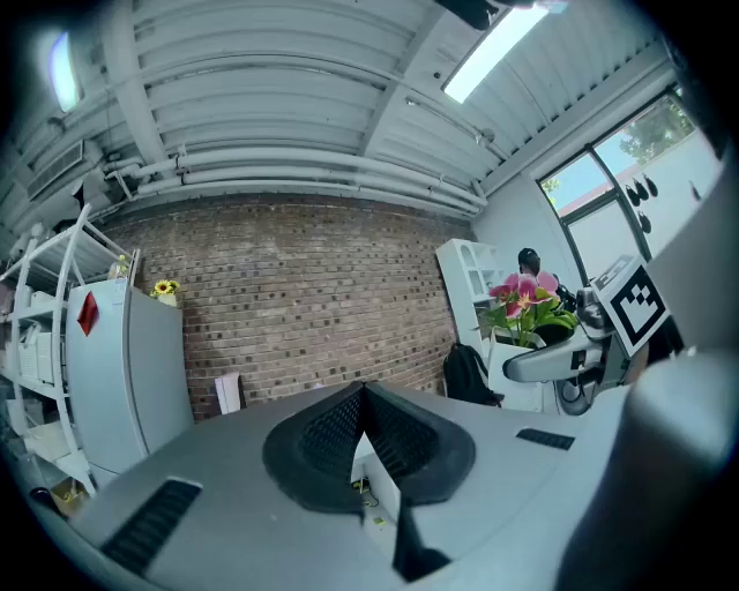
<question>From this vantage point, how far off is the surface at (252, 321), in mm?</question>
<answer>1047 mm</answer>
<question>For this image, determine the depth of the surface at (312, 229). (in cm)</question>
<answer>140.7 cm</answer>
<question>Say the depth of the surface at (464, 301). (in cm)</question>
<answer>154.8 cm</answer>
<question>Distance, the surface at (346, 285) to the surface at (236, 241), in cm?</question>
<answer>94.3 cm</answer>
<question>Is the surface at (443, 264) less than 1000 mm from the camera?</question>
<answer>No</answer>
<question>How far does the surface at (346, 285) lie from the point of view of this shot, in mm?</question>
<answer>1382 mm</answer>
